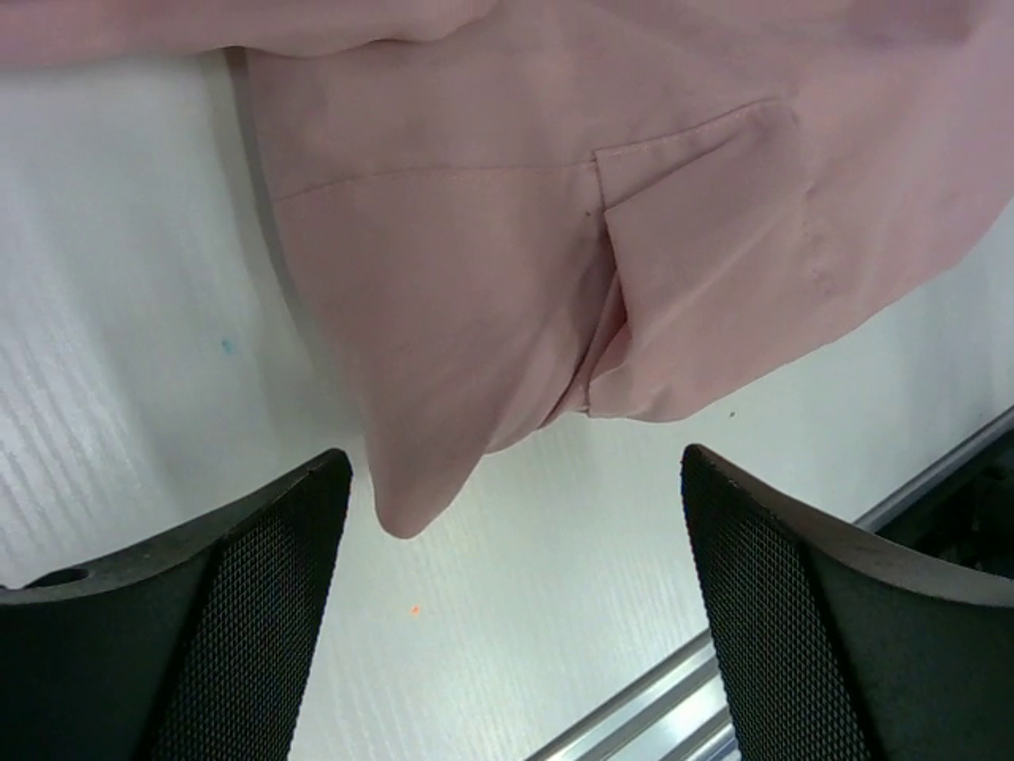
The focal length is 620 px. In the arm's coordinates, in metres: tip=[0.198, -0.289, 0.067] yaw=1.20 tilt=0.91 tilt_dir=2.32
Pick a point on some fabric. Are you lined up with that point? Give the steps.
Fabric: at (404, 500)
Where the gripper would land, going straight down: (474, 447)
Error right in the image ~ -0.017 m
Error up in the image ~ -0.013 m
Image right, in the arm's axes = (cos(yaw), sin(yaw)) = (cos(1.20), sin(1.20)) = (0.362, 0.932)
Image up, in the arm's axes = (-sin(yaw), cos(yaw)) = (-0.932, 0.362)
Move = error right * image right + error up * image up = -0.017 * (0.362, 0.932) + (-0.013) * (-0.932, 0.362) = (0.006, -0.021) m
Target = tip + move = (0.198, -0.289) + (0.006, -0.021) = (0.204, -0.310) m
Length of the move = sqrt(0.006**2 + (-0.021)**2) = 0.022 m
Lined up (within 0.02 m)? 0.022 >= 0.02, so no
